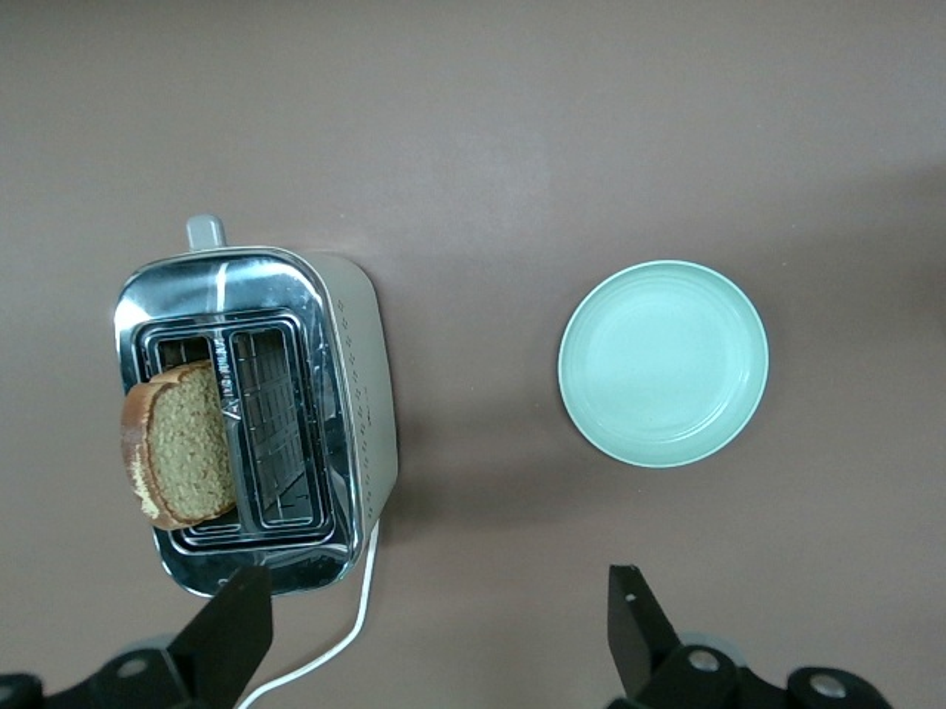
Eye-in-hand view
<question>If the left and right halves of the photo were swapped, would the mint-green plate at pixel (665, 347) end up in the left half?</question>
<answer>yes</answer>
<question>If the toaster were pushed directly away from the centre of the photo, which way would it move in the image, right or left?</question>
<answer>left</answer>
<question>If this image were displayed mirrored, would the toaster show up on the left or right half?</question>
<answer>right</answer>
